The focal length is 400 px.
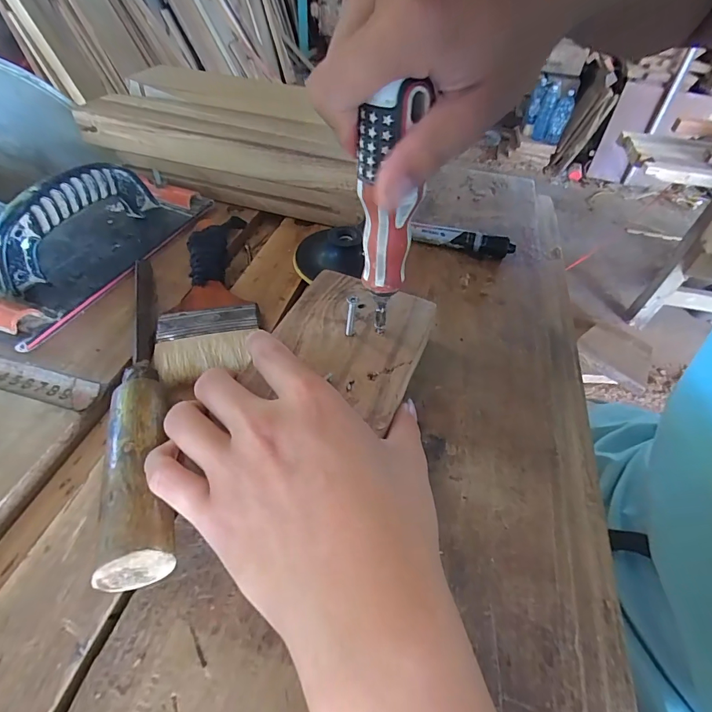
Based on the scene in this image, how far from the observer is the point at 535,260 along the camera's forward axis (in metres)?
0.390

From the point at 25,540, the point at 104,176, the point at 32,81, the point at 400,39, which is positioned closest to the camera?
the point at 400,39

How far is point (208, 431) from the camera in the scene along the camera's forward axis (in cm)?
18.4

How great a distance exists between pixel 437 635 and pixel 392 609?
16 mm

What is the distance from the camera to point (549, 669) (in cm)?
18.7

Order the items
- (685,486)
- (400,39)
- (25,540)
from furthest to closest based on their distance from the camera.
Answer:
(685,486) > (25,540) > (400,39)

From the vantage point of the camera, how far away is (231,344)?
0.919 ft

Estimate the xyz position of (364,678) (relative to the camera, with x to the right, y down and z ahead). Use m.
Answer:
(0.003, 0.091, 0.123)

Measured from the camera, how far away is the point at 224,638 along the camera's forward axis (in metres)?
0.189

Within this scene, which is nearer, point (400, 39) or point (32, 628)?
point (400, 39)

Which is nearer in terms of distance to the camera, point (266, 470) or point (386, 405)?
point (266, 470)

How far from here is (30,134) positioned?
0.535 metres

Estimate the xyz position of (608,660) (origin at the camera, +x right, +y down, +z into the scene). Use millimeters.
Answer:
(121, 144, 206)

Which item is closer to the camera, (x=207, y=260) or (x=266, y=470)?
(x=266, y=470)

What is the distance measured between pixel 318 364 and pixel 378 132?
0.129 meters

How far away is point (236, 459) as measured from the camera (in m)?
0.170

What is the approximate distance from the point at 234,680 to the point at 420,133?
0.238 m

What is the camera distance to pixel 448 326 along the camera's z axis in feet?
1.044

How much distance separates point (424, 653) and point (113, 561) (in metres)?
0.124

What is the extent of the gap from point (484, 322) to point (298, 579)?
0.243 metres

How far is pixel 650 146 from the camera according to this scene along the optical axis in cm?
114.2

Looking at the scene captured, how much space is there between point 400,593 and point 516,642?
3.88 inches

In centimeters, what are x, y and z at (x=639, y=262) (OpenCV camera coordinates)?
(140.5, -47.4, 195.1)
